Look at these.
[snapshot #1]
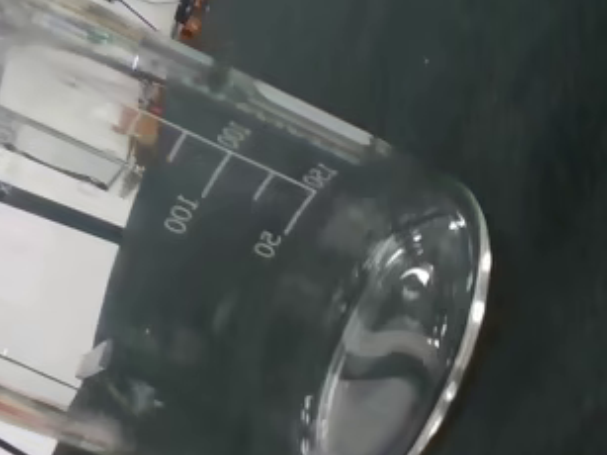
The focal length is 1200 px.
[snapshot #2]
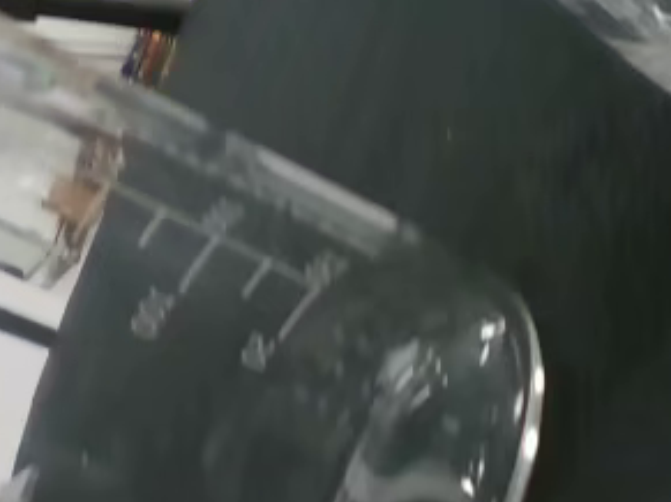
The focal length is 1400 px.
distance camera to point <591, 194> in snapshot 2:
7.4 in
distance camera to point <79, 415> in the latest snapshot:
6.4 in
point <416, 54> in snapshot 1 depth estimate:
10.5 in
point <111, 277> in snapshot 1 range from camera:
6.8 in
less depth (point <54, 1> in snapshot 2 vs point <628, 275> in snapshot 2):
Point <628, 275> in snapshot 2
